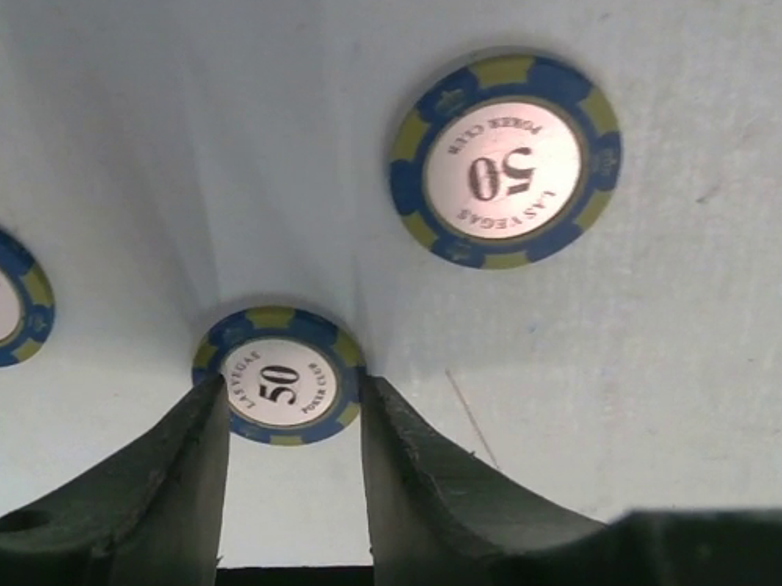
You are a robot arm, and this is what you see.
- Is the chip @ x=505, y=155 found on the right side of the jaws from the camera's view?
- yes
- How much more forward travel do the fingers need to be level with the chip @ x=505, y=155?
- About 1.4 centimetres.
